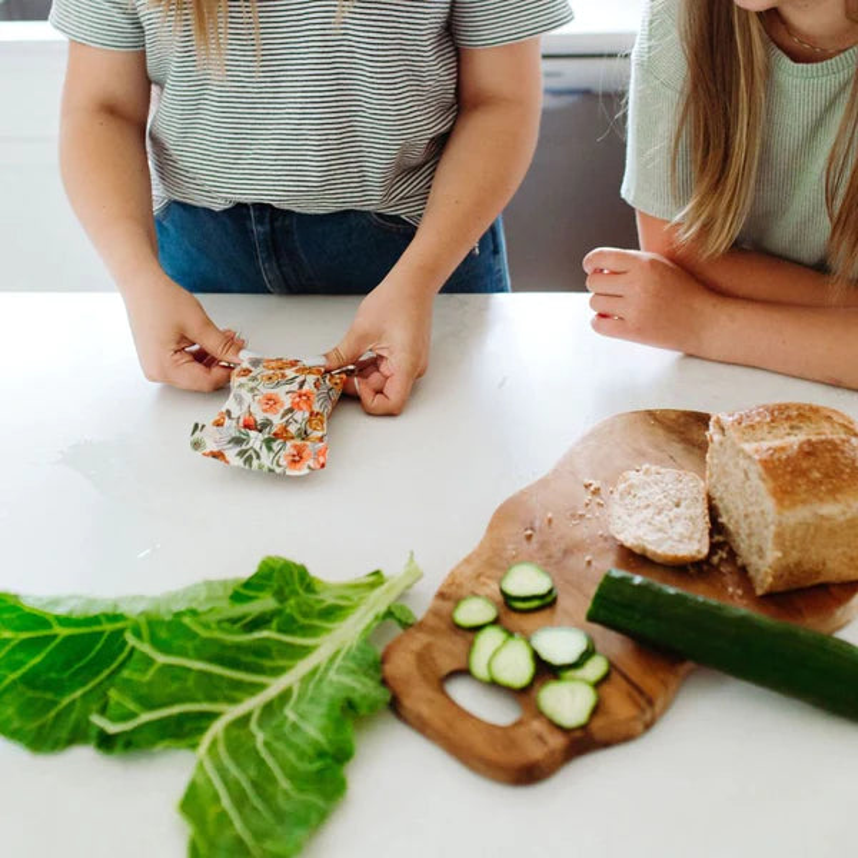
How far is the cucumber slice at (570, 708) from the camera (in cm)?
72.6
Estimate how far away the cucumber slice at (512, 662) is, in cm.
75.7
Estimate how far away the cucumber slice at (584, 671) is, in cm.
75.7
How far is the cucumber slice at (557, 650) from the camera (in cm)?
77.2
